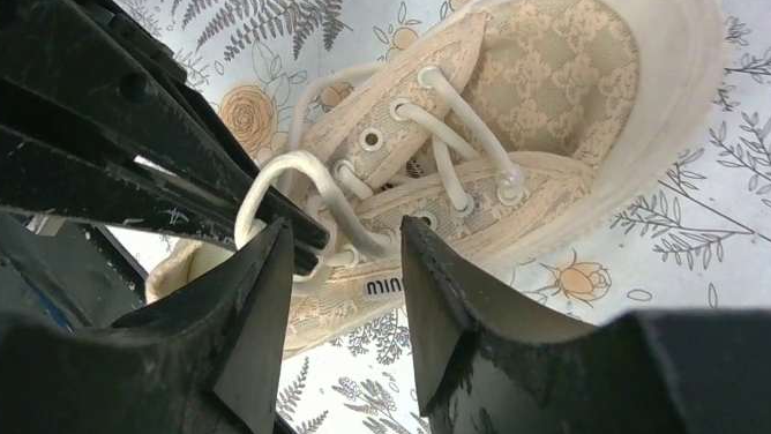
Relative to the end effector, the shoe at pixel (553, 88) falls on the right.
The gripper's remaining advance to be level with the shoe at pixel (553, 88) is 5.6 cm.
